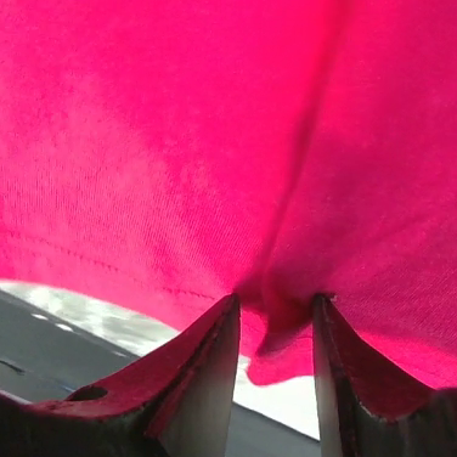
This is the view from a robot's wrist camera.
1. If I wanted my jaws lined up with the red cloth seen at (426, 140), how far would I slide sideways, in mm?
40mm right
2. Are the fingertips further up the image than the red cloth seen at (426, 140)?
no
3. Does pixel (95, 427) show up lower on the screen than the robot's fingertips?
yes
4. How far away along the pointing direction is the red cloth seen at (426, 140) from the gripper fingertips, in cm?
1.8cm
